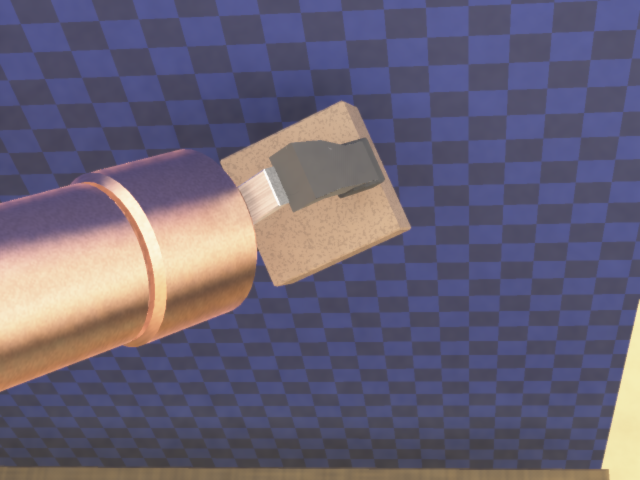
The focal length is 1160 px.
pixel [17, 1] depth from viewpoint:
513 mm
distance from camera to pixel [337, 256]:
518 mm
pixel [163, 258] depth value:
432 mm
